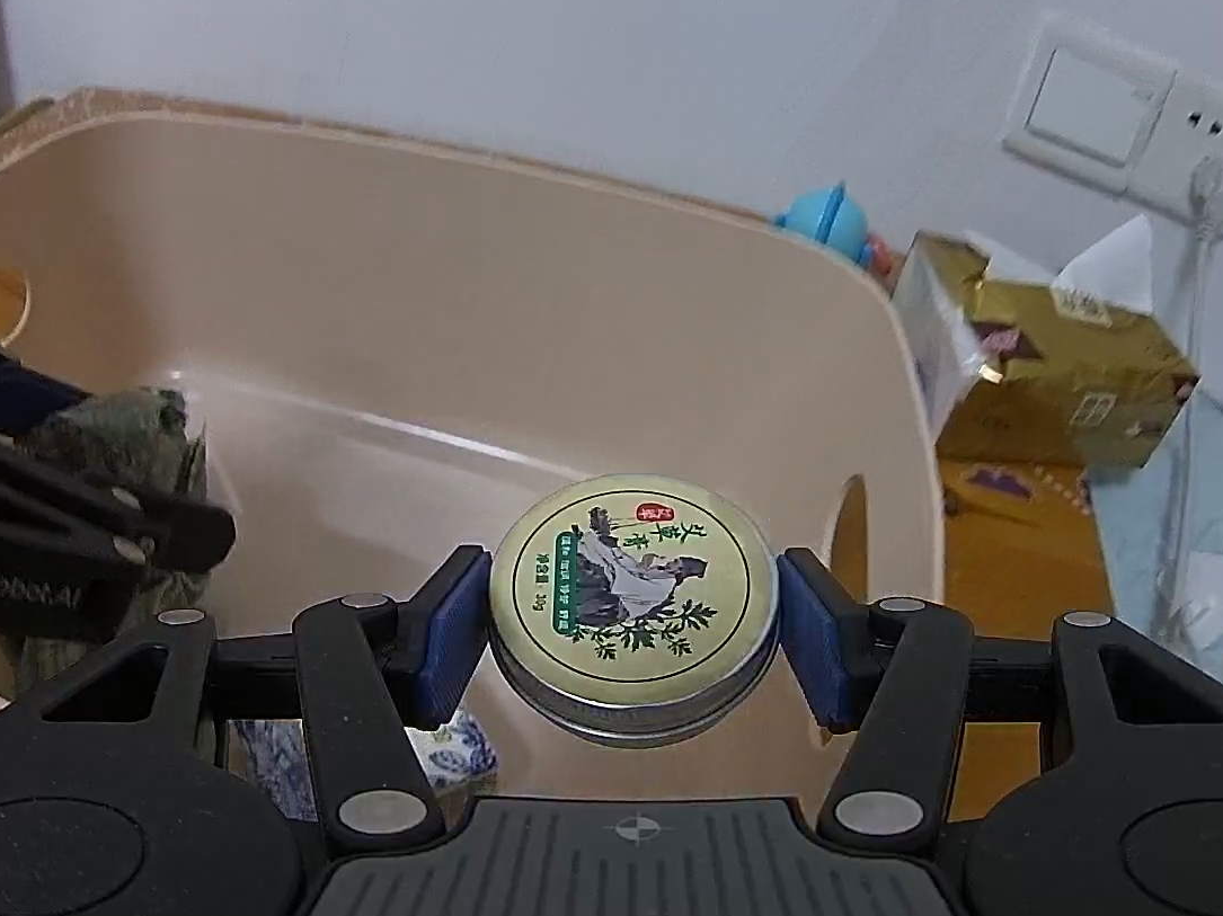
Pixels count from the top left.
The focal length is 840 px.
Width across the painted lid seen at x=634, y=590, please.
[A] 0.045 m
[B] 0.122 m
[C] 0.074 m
[A]
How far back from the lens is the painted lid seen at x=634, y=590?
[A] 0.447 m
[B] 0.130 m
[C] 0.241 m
[B]
